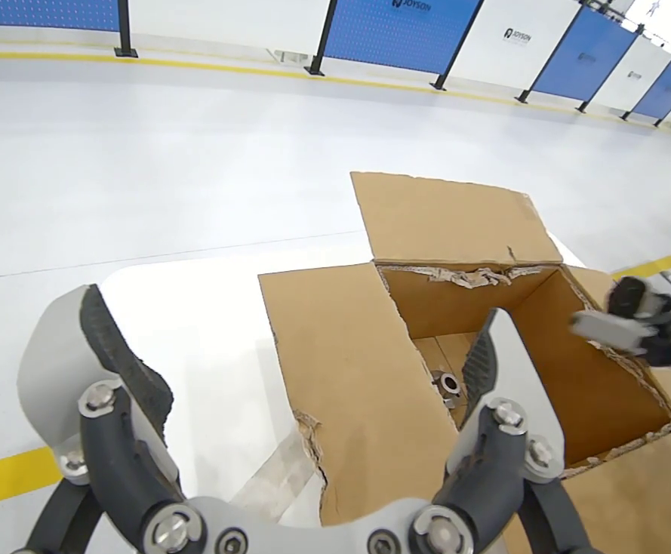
What's the distance to the open cardboard box at (593,372) from the camera position in centimeters? Just the number.

46.2

i need the depth for the point at (512,545)
(Unit: centimeters) Just the number.

23.1

how far away is the point at (662,33) from the camera in this shot
(Unit: centimeters) Just the number.

442.8

Estimate the extra distance from the camera to the point at (567,101) compared with the point at (173,279). (Unit: centimeters) Just the number.

418.4

Can you tell how far the point at (259,7) is from the camera in centimeters? Just the number.

250.6

Which of the point at (211,404) and the point at (555,287) is the camera farther from?

point at (555,287)

